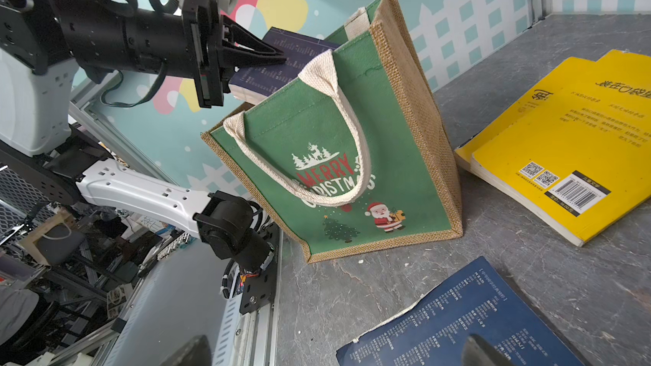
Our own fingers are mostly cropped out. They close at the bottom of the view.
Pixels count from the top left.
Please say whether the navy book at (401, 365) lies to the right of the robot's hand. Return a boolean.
True
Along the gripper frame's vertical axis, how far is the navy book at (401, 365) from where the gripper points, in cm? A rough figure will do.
Down: 15 cm.
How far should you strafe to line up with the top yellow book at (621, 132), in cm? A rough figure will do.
Right: 29 cm.
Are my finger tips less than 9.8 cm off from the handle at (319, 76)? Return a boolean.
False
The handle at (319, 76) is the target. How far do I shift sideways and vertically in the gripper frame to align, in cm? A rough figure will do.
Left: 2 cm, then up: 8 cm.
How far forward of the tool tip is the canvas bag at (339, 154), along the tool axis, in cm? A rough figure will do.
22 cm.
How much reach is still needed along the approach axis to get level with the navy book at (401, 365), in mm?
97 mm.
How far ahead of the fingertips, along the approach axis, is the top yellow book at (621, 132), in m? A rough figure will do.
0.21 m.
